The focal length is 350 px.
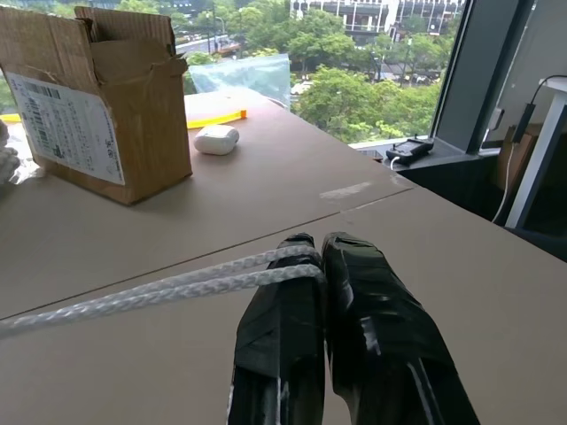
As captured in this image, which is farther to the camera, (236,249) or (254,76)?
(254,76)

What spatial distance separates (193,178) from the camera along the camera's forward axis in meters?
0.361

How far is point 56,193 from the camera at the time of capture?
324 mm

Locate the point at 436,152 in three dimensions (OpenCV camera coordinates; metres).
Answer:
(0.508, -0.200, 1.130)

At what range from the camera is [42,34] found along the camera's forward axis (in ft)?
0.827

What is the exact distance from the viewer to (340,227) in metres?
0.289

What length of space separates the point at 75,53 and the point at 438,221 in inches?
12.27

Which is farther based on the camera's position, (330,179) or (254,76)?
(254,76)

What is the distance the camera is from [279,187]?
34.8 cm

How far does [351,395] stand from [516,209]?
3.964ft

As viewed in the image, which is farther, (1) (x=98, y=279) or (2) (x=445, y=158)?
(2) (x=445, y=158)

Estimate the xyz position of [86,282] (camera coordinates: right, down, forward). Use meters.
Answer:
(-0.128, 0.045, 0.227)

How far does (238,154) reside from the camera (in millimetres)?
420

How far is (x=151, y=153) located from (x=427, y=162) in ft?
3.044

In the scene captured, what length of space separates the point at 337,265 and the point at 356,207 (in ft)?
0.821

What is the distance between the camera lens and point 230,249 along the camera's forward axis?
261mm

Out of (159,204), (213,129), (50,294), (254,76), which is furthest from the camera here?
(254,76)

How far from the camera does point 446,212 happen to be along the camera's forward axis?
311mm

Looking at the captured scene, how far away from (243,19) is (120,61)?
0.903m

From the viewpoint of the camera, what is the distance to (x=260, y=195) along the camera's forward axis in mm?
335

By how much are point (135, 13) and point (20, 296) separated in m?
0.241

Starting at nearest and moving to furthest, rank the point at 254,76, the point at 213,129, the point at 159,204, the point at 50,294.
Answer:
the point at 50,294, the point at 159,204, the point at 213,129, the point at 254,76

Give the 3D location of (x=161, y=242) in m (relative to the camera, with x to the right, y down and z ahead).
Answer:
(-0.091, 0.022, 0.267)
